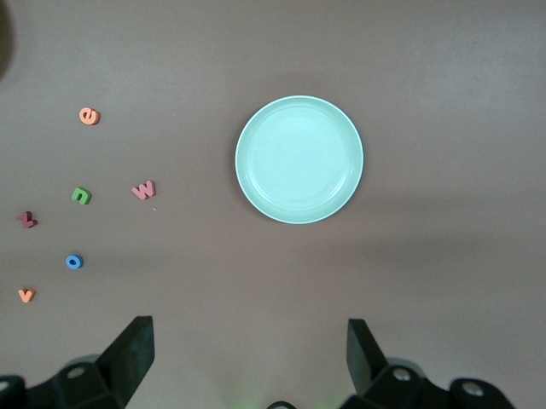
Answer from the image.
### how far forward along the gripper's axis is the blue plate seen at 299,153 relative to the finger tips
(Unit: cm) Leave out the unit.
37.8

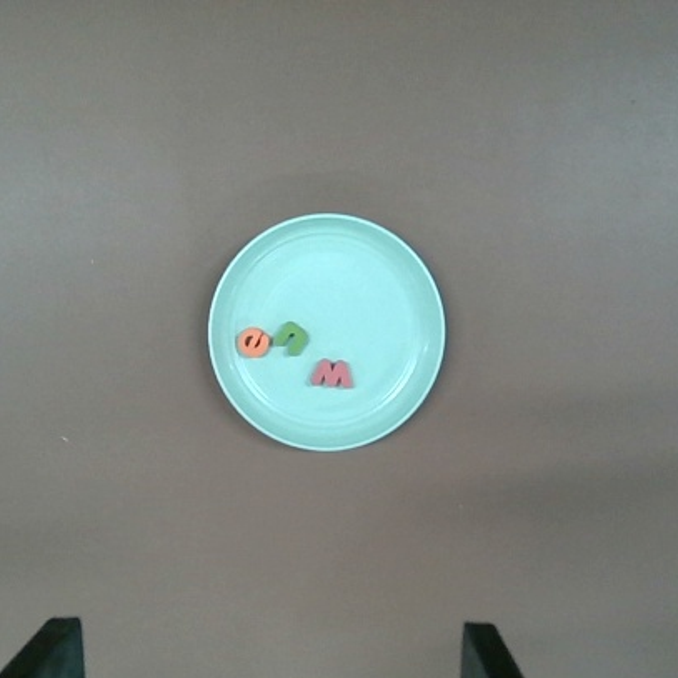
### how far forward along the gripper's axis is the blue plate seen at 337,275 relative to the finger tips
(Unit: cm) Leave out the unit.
40.3

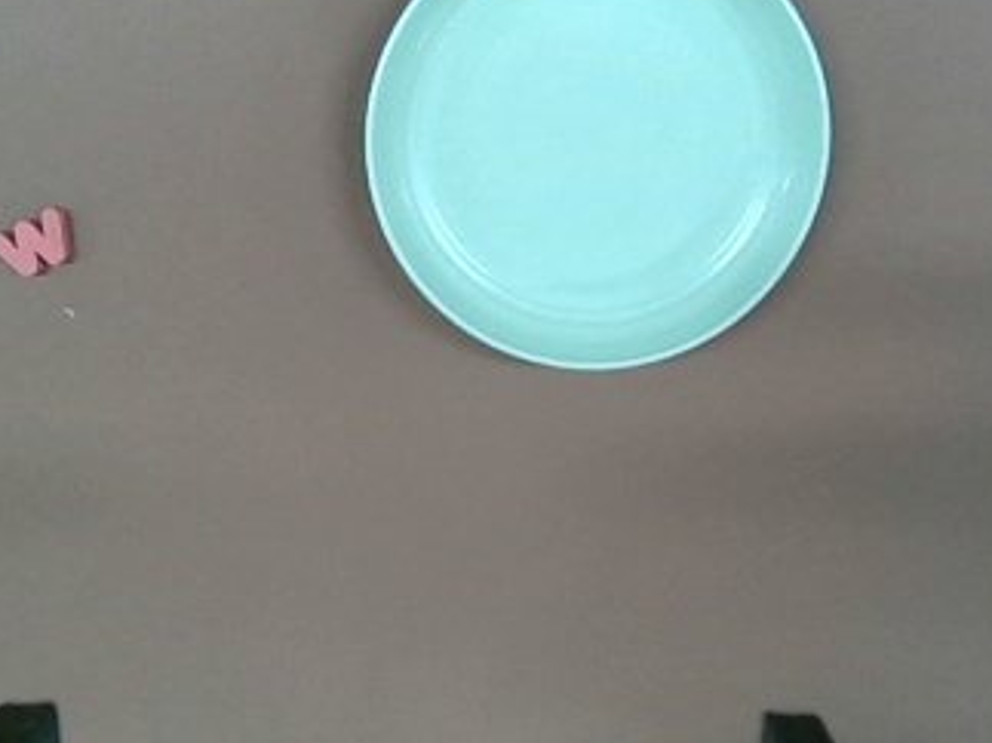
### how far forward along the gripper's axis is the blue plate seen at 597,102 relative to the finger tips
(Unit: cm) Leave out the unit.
37.3

